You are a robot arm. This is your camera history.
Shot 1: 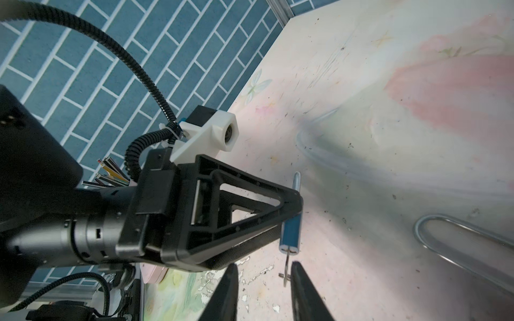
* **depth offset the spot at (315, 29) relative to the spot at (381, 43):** 13.7 cm
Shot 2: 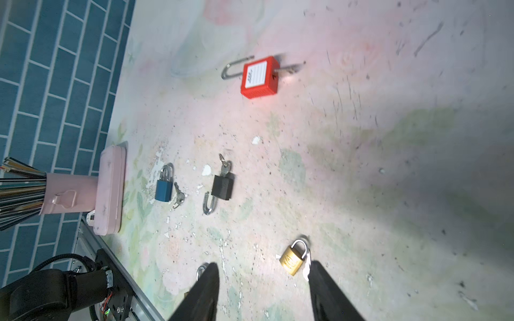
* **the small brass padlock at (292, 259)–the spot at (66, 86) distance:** 74.3 cm
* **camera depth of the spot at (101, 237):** 49.1 cm
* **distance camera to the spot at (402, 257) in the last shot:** 14.9 cm
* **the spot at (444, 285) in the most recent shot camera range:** 13.4 cm
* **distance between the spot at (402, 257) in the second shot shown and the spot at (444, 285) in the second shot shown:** 2.8 cm
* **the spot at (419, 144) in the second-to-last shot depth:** 17.0 cm
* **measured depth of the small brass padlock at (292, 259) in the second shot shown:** 18.8 cm
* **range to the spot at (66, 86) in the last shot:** 51.7 cm
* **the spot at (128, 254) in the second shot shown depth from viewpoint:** 39.9 cm
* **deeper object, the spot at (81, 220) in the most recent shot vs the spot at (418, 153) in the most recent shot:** the spot at (81, 220) in the most recent shot
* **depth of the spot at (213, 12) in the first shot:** 47.2 cm
